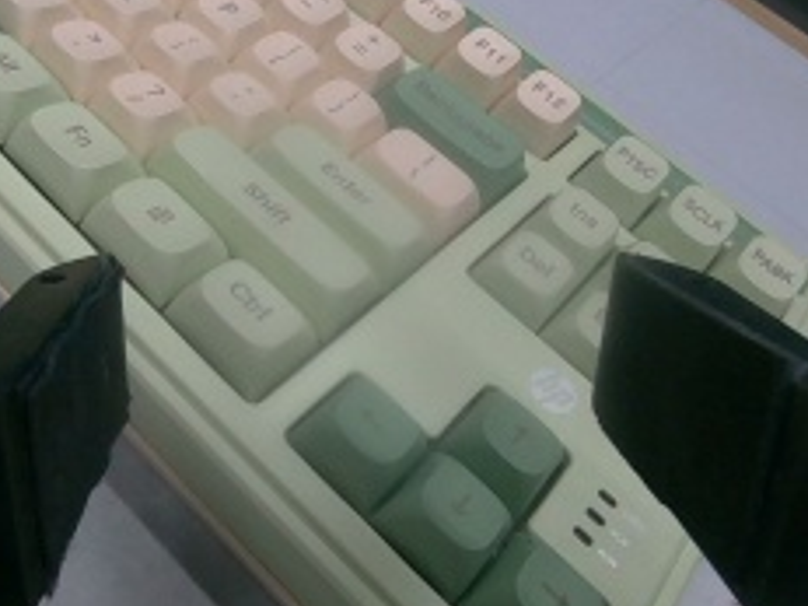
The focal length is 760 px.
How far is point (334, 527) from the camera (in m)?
0.12
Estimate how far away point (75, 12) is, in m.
0.17
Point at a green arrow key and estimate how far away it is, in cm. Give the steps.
Pixel: (463, 502)
Edge pixels: (407, 483), (486, 562)
Size in pixels = √((486 - 407)² + (562 - 483)²) = 112 px
Actual size ≈ 1.7 cm
Distance = focal length × actual size / size in pixels = 760 × 1.7 / 112 = 11.5 cm
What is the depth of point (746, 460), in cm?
7.3
